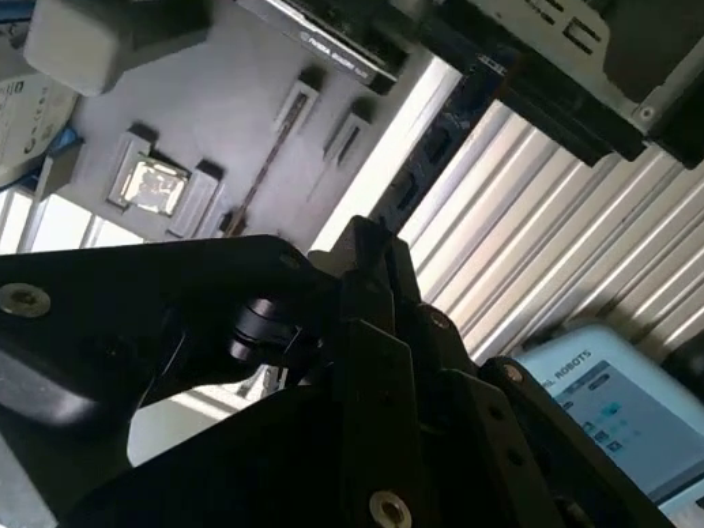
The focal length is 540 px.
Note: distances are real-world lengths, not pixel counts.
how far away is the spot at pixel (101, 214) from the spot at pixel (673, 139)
34.2 cm.
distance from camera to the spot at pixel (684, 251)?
37.9 cm.
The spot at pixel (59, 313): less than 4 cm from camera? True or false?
False.
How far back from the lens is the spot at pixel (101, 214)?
37.3 cm.
